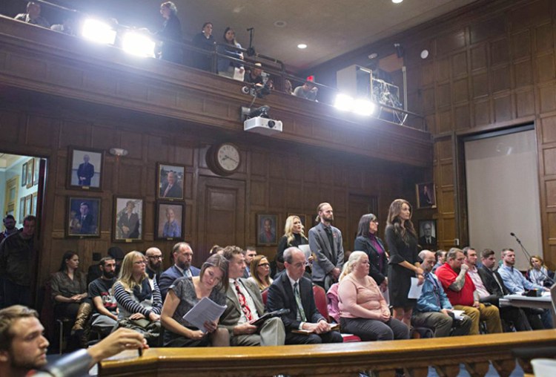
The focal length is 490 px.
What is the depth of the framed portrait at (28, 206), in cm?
860.9
